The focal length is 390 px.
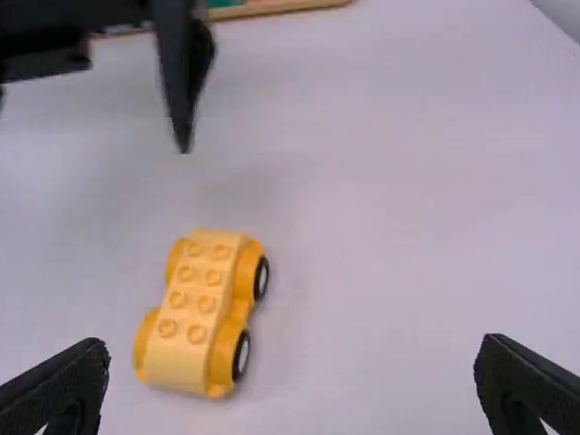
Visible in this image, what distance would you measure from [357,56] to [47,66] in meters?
0.29

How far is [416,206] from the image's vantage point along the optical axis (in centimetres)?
28.4

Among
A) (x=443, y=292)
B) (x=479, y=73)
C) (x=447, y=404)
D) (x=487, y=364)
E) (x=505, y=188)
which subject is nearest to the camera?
(x=487, y=364)

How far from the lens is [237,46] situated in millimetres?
413

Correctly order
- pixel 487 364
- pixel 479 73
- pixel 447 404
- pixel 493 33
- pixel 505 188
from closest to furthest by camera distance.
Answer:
1. pixel 487 364
2. pixel 447 404
3. pixel 505 188
4. pixel 479 73
5. pixel 493 33

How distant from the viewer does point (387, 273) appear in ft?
0.84

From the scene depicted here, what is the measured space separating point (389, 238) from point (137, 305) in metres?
0.17

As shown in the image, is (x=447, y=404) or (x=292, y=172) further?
(x=292, y=172)

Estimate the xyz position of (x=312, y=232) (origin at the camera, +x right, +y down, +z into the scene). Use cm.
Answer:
(1.6, 1.0, 27.6)

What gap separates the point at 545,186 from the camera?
290mm

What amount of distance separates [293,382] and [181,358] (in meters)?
0.07

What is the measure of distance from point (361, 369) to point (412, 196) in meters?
0.13

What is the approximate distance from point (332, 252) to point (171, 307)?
11.3 cm

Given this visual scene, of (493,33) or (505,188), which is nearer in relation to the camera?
(505,188)

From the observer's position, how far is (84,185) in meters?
0.31

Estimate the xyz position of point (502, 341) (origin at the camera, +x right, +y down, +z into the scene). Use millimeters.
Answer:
(47, 28, 85)

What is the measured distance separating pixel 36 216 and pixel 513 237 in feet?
1.15

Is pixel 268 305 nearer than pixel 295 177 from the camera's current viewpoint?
Yes

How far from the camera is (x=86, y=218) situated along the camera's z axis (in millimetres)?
292

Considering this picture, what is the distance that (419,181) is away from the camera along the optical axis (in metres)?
0.30

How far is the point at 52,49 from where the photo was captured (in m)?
0.20

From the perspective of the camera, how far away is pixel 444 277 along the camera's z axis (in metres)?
0.25

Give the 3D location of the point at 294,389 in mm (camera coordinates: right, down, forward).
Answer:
(3, 97, 217)
